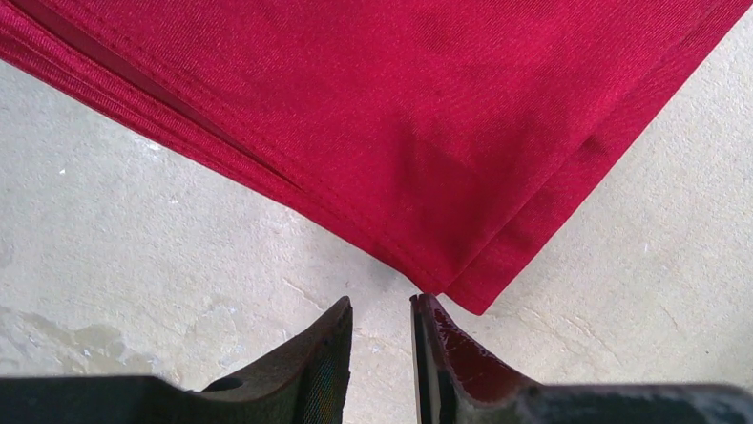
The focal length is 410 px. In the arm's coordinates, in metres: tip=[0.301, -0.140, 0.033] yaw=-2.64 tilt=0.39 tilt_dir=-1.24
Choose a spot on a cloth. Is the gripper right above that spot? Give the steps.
Cloth: at (429, 119)
Spot straight below the gripper: (387, 269)
Error right in the image: about 0.015 m
Error up in the image: about 0.063 m
Image right, in the arm's axes = (cos(yaw), sin(yaw)) = (cos(-2.64), sin(-2.64)) = (-0.877, -0.481)
Image up, in the arm's axes = (-sin(yaw), cos(yaw)) = (0.481, -0.877)
Move = error right * image right + error up * image up = 0.015 * (-0.877, -0.481) + 0.063 * (0.481, -0.877) = (0.017, -0.062) m
Target = tip + move = (0.301, -0.140) + (0.017, -0.062) = (0.318, -0.202) m
Length of the move = sqrt(0.017^2 + (-0.062)^2) = 0.064 m
Lined up (within 0.02 m)? 0.064 >= 0.02, so no
